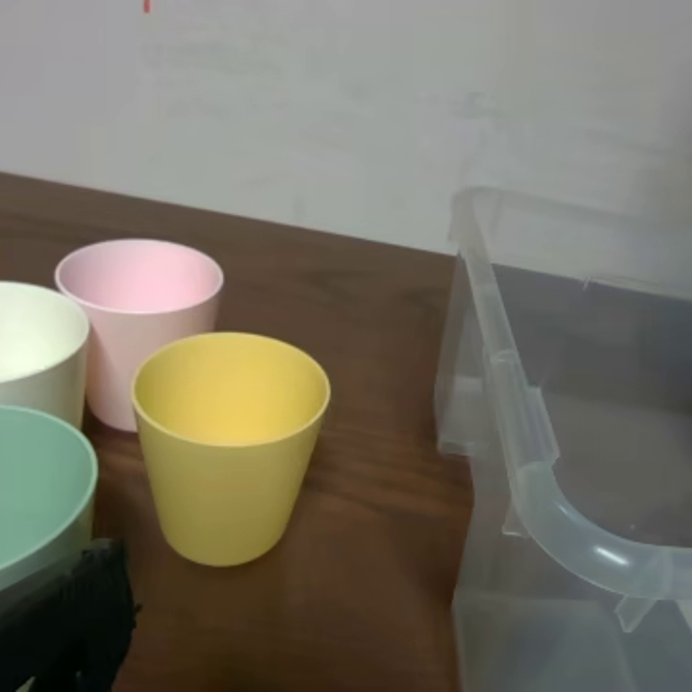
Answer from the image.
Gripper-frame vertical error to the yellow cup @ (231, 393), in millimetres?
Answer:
76 millimetres down
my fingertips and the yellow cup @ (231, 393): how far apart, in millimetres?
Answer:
Approx. 216 millimetres
